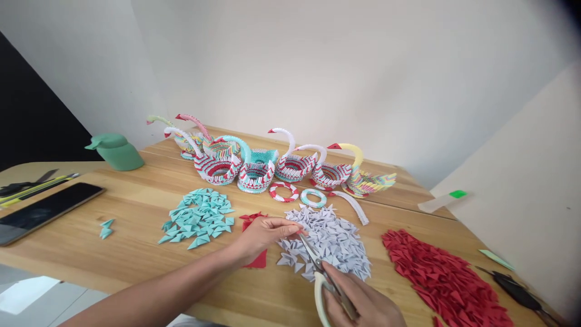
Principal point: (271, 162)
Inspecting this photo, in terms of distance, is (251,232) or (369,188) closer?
(251,232)

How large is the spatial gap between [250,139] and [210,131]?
0.634 ft

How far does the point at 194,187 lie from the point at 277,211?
26.6 cm

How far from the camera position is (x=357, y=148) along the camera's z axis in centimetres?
44.7

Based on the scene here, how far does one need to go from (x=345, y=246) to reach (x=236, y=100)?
746 millimetres

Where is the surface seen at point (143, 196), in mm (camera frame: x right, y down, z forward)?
(-340, 119, 380)

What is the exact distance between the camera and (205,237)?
0.308 m

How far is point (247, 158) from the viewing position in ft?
1.308

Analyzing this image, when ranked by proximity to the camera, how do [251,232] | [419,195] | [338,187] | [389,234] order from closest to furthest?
[251,232] < [389,234] < [338,187] < [419,195]

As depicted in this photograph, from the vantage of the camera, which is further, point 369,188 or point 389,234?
point 369,188

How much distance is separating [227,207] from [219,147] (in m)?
0.303

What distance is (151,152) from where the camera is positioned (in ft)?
1.779

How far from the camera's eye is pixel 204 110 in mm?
619

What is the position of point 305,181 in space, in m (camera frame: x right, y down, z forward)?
(0.134, 0.095, 0.559)

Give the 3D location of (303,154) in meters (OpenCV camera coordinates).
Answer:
(0.161, -0.059, 0.723)

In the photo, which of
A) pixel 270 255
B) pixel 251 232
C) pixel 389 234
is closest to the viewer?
pixel 251 232

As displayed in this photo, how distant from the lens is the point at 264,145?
751mm

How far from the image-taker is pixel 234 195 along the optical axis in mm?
430

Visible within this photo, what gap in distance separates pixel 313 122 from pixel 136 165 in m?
0.721

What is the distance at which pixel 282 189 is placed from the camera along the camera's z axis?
483mm

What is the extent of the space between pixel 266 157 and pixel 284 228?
0.358m

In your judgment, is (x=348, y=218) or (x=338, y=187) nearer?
(x=348, y=218)

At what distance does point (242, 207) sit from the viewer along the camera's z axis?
39.4 centimetres
